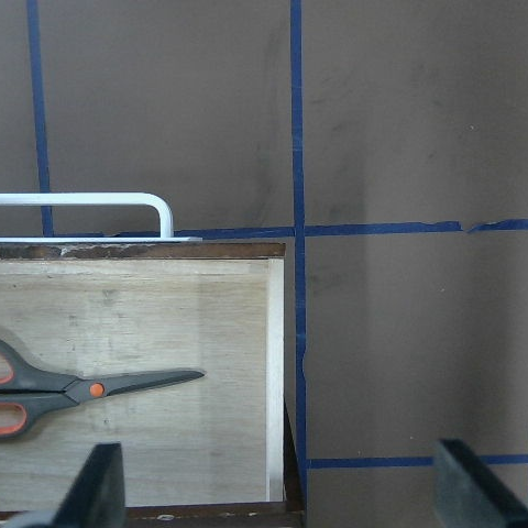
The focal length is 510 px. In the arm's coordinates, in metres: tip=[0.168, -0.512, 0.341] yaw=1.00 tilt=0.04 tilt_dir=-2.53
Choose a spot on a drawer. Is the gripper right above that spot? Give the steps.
Drawer: at (114, 307)
Going straight down, the gripper lands at: (263, 317)
Offset right in the image: about -0.114 m
Offset up in the image: about 0.009 m
Image right, in the arm's axes = (cos(yaw), sin(yaw)) = (cos(1.00), sin(1.00)) = (0.540, 0.841)
Image up, in the arm's axes = (-sin(yaw), cos(yaw)) = (-0.841, 0.540)
Move = offset right * image right + offset up * image up = -0.114 * (0.540, 0.841) + 0.009 * (-0.841, 0.540) = (-0.069, -0.091) m
Goal = tip + move = (0.168, -0.512) + (-0.069, -0.091) = (0.099, -0.603) m
Length of the move = sqrt((-0.069)^2 + (-0.091)^2) = 0.114 m
Lined up (within 0.02 m)? 0.114 >= 0.02, so no
